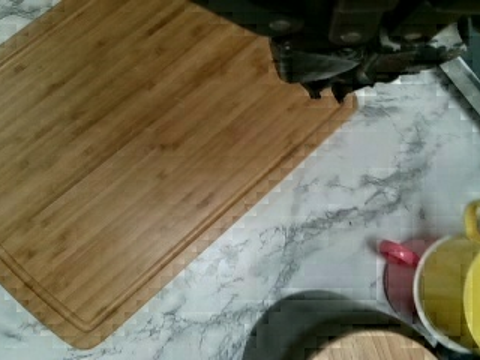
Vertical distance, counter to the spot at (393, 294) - 26 millimetres
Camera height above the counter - 496 millimetres
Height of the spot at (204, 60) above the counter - 17 millimetres
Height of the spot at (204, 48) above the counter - 18 millimetres
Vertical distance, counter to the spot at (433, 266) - 97 millimetres
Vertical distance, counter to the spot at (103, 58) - 15 millimetres
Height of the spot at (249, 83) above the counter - 17 millimetres
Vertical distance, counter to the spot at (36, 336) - 0 millimetres
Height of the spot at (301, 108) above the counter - 17 millimetres
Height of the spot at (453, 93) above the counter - 0 millimetres
